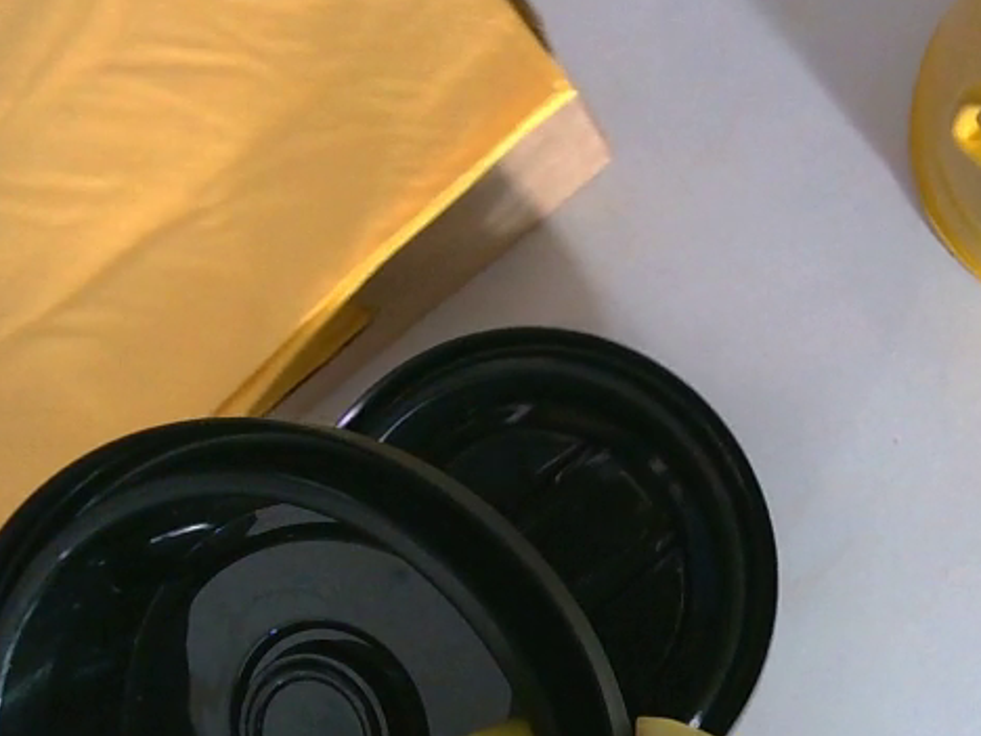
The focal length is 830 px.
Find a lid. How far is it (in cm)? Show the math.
Location: (596, 451)
Edges: (450, 342), (764, 654)
Size in the image = sqrt((764 - 450)**2 + (654 - 342)**2) = 443 px
Real size ~ 7.3 cm
Distance from the camera = focal length * real size / size in the image = 830 * 7.3 / 443 = 13.7 cm
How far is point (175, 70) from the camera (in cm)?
16.9
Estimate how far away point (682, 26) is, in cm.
20.0
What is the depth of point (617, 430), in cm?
13.8
